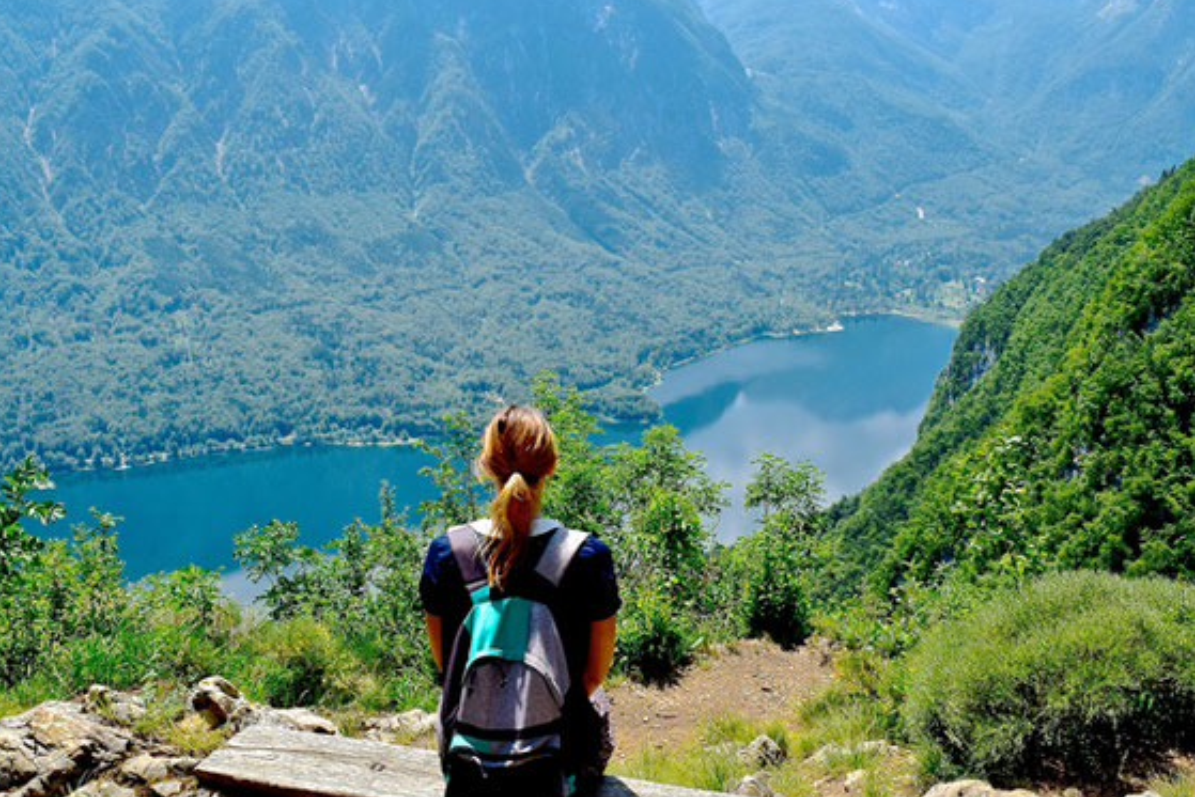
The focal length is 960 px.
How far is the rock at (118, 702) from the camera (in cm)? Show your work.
Edge pixels: (82, 695), (145, 714)
Real size ≈ 37.8 cm
Size in pixels = √((145 − 82)² + (714 − 695)²) = 66 px
Distance from the camera = focal length × real size / size in pixels = 960 × 37.8 / 66 = 549.8 cm
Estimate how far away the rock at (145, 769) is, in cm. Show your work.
Edge pixels: (119, 772), (169, 766)
Real size ≈ 25.0 cm
Size in pixels = √((169 − 119)² + (772 − 766)²) = 50 px
Distance from the camera = focal length × real size / size in pixels = 960 × 25.0 / 50 = 480.0 cm
